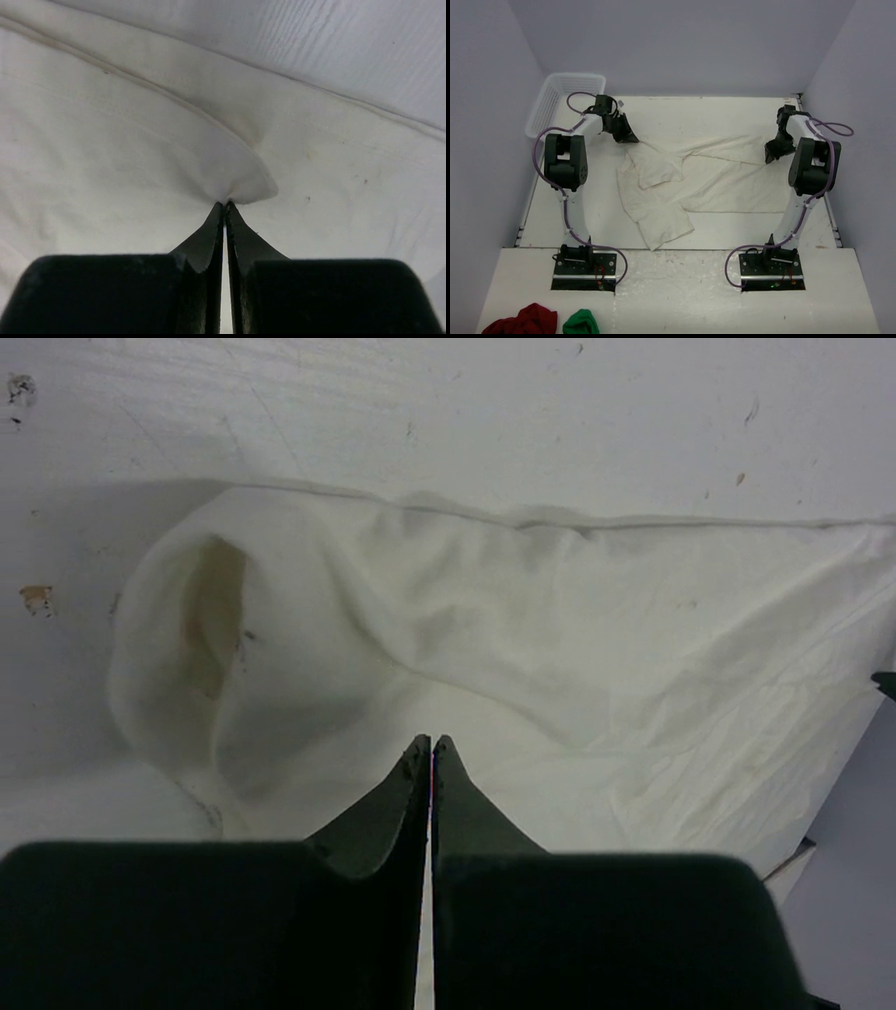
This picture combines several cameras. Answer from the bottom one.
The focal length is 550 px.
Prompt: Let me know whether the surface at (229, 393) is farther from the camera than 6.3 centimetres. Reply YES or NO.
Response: YES.

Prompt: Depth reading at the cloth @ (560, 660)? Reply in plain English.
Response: Looking through the camera, the cloth @ (560, 660) is about 21.5 centimetres away.

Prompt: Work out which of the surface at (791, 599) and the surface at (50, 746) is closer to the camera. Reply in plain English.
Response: When the surface at (791, 599) and the surface at (50, 746) are compared by distance to the camera, the closer is the surface at (50, 746).

